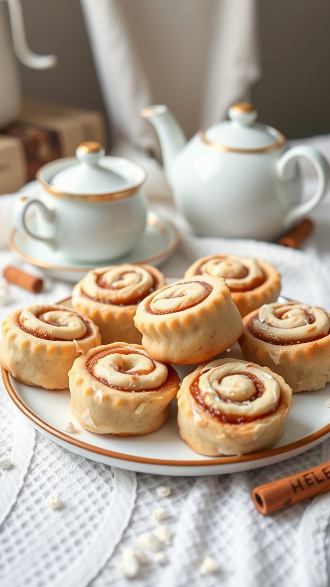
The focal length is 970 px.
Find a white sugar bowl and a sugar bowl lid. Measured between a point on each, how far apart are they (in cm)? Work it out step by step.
White sugar bowl: at (86, 206), depth ≈ 80.2 cm
Sugar bowl lid: at (91, 175), depth ≈ 81.5 cm
Offset in the image plane ≈ 2.8 cm
Depth offset = 81.5 − 80.2 = 1.3 cm
Distance = √(offset in the image plane² + depth offset²) = √(2.8² + 1.3²) = 3.1 cm
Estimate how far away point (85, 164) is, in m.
0.821
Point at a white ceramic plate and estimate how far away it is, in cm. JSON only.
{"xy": [74, 272], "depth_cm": 80.8}
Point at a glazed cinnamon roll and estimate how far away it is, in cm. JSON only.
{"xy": [232, 408], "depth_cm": 60.0}
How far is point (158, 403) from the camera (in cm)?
61.4
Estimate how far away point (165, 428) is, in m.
0.629
